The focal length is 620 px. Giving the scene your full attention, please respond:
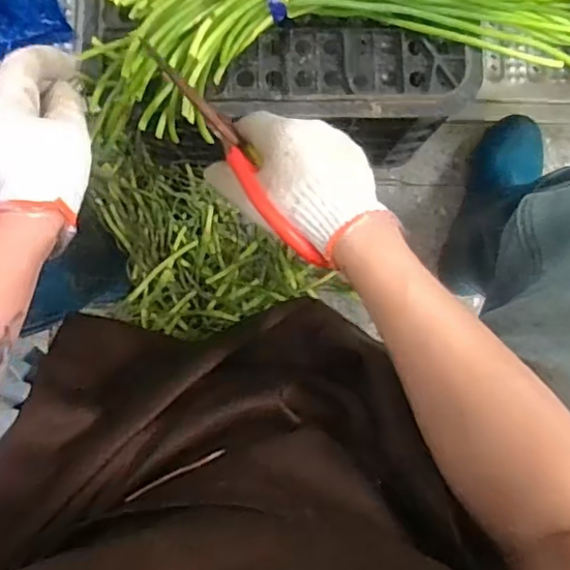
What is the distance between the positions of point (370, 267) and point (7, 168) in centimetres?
22.9

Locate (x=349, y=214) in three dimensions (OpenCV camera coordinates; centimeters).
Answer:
(4.0, -4.4, 37.3)

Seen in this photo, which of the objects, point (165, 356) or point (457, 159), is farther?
point (457, 159)

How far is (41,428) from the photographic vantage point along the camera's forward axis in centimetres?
43.0

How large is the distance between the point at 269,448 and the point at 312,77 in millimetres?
292

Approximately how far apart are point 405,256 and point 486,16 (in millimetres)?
265

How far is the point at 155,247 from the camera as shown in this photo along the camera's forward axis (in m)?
0.71

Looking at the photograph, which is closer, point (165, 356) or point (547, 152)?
point (165, 356)

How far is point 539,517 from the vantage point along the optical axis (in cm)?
32.1

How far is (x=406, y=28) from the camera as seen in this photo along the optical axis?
502mm

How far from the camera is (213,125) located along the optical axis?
42.3 centimetres

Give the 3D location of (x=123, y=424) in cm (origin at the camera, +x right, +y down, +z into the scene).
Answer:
(-10.4, 8.8, 44.7)

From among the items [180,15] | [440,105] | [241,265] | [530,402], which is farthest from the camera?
[241,265]

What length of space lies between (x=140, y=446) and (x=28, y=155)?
0.648 ft

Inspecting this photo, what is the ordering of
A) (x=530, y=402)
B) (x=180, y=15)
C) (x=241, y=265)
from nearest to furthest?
(x=530, y=402) → (x=180, y=15) → (x=241, y=265)

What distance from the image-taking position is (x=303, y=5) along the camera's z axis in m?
0.47

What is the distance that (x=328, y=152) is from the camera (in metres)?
0.40

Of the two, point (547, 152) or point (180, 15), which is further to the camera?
point (547, 152)

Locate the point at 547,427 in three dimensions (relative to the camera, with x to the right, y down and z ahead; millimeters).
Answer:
(137, 71, 328)

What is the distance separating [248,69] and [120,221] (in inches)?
10.92

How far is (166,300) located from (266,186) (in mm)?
367

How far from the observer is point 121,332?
1.692ft

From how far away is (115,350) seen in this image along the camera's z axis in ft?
1.62
